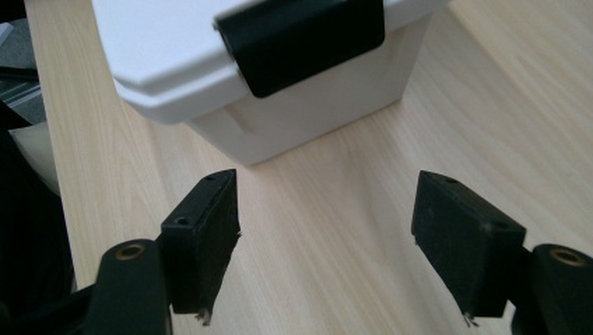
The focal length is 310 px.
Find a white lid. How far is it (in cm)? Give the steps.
Pixel: (171, 63)
Endpoints: (108, 61), (234, 61)
Size in pixels = 234 − 108 = 126 px
True size ≈ 5.4 cm
Depth = focal length × true size ÷ size in pixels = 310 × 5.4 ÷ 126 = 13.3 cm
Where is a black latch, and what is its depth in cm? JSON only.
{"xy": [291, 38], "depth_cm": 12.3}
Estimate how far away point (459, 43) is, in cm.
26.9
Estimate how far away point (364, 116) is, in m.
0.263
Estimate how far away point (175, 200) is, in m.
0.267
